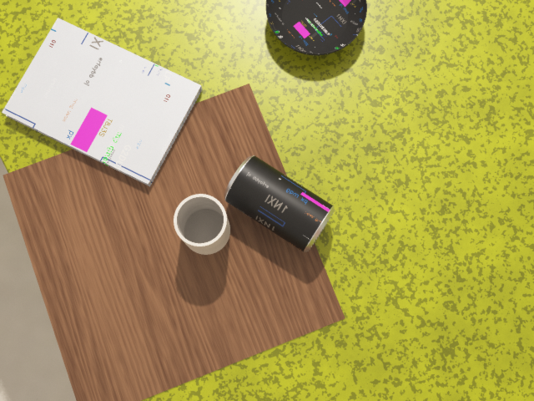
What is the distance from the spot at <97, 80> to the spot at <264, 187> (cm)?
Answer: 26.8
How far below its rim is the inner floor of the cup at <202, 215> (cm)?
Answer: 7.4
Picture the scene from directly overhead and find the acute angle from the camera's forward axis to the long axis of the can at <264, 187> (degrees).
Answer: 57
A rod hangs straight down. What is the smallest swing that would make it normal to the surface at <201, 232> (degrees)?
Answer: 0
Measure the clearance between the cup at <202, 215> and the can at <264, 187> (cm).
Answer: 1.0
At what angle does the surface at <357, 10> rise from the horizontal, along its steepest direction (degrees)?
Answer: 47
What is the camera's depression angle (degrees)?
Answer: 79
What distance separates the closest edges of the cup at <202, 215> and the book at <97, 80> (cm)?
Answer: 6.1
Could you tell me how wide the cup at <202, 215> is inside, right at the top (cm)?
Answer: 5.4
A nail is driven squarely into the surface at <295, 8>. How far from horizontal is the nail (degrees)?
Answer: 90
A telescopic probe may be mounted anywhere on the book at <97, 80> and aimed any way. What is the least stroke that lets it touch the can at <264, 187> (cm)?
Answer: 9.5
